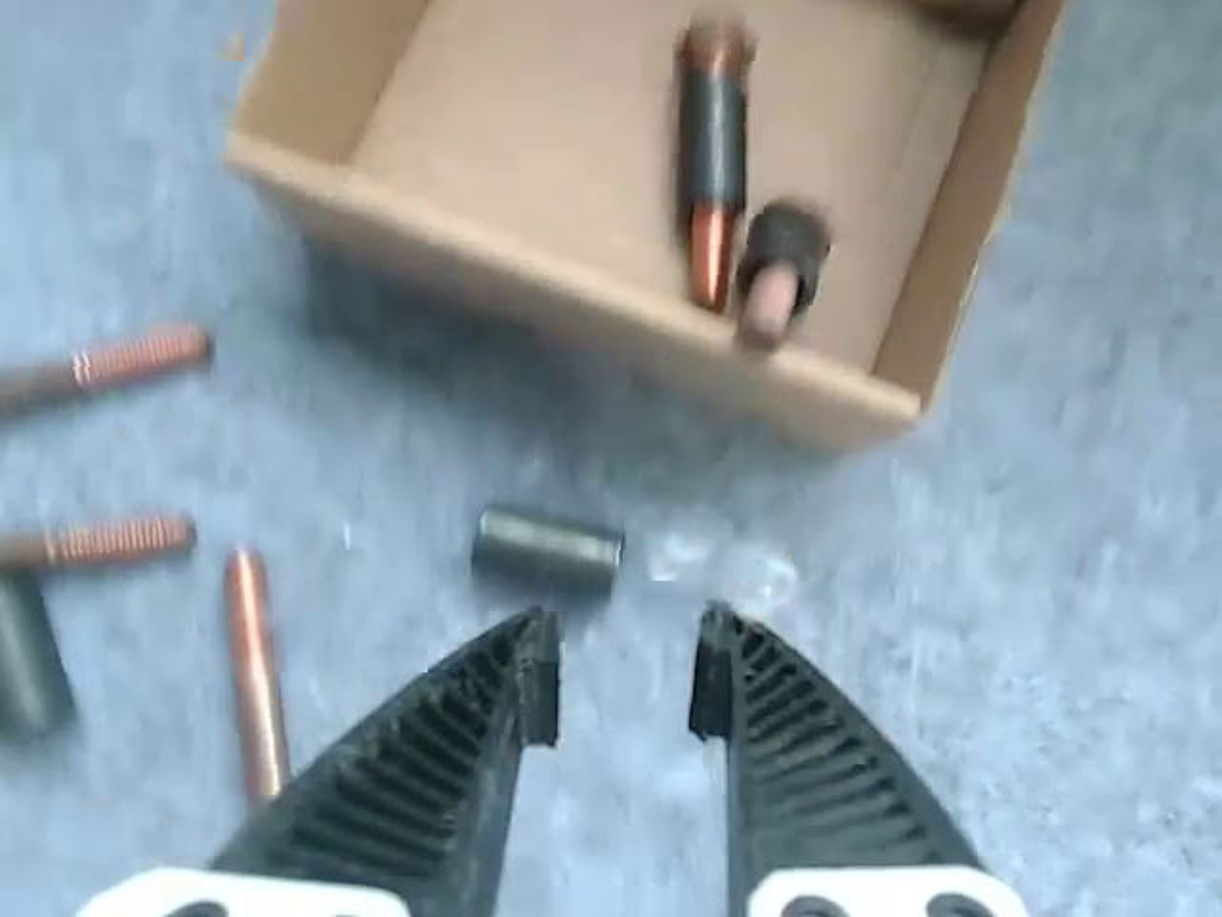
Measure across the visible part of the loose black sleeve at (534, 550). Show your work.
Real span ≈ 3.5 cm
Edge pixels: (474, 535), (618, 572)
Apparent span = √((618 − 474)² + (572 − 535)²) = 149 px
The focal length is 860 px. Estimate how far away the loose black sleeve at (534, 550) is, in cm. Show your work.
Depth = focal length × real span ÷ apparent span = 860 × 3.5 ÷ 149 = 20.2 cm
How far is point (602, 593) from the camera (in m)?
0.201
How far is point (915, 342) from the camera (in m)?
0.195
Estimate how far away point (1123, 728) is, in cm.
21.3
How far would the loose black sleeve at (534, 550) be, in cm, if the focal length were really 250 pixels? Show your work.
Depth = focal length × real span ÷ apparent span = 250 × 3.5 ÷ 149 = 5.9 cm
